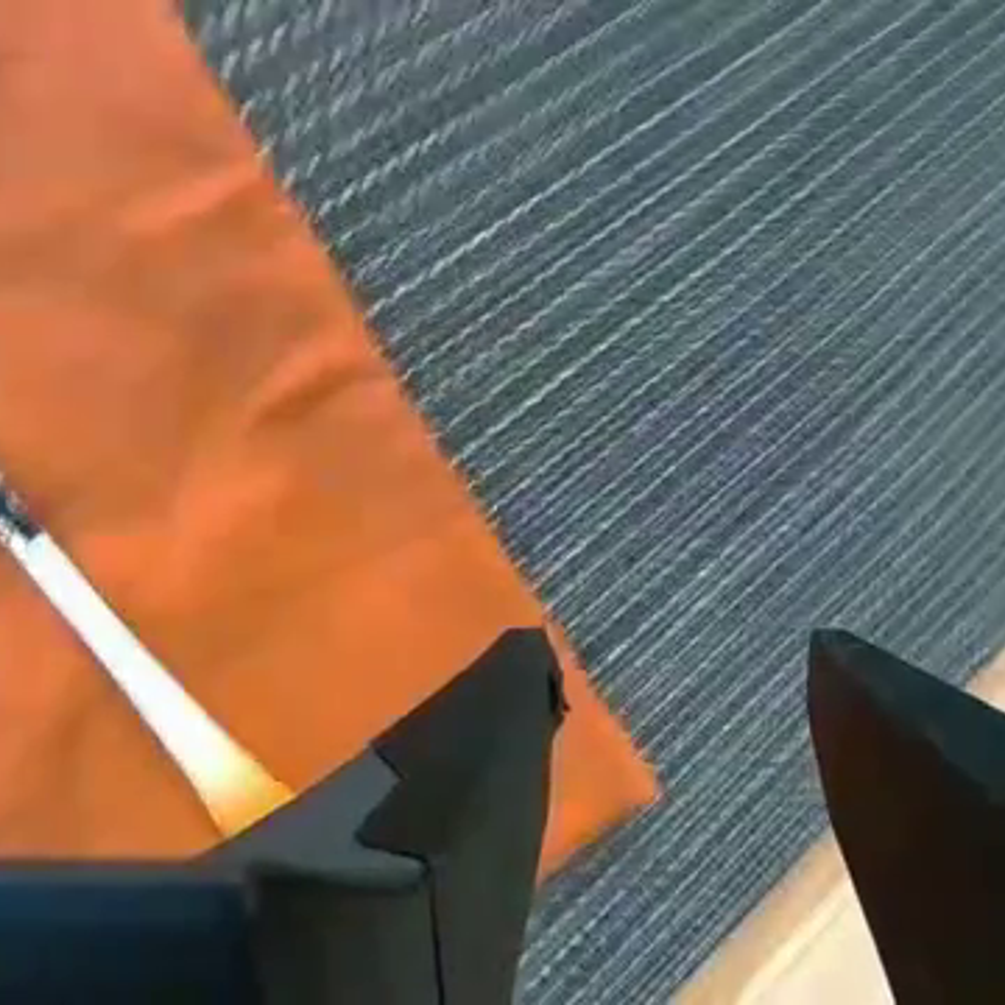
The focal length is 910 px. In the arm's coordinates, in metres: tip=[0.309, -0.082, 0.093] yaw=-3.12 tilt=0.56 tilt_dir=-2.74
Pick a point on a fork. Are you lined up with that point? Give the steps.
Fork: at (68, 584)
Going straight down, the gripper lands at: (405, 539)
Error right in the picture ≈ -0.065 m
Error up in the picture ≈ -0.003 m
Picture right, in the arm's axes = (cos(yaw), sin(yaw)) = (cos(-3.12), sin(-3.12)) = (-1.000, -0.022)
Picture up, in the arm's axes = (-sin(yaw), cos(yaw)) = (0.022, -1.000)
Move = error right × picture right + error up × picture up = -0.065 × (-1.000, -0.022) + (-0.003) × (0.022, -1.000) = (0.065, 0.004) m
New position = tip + move = (0.309, -0.082) + (0.065, 0.004) = (0.374, -0.078) m
Length of the move = √(0.065² + 0.004²) = 0.065 m
Lined up (within 0.02 m)? 0.065 ≥ 0.02, so no
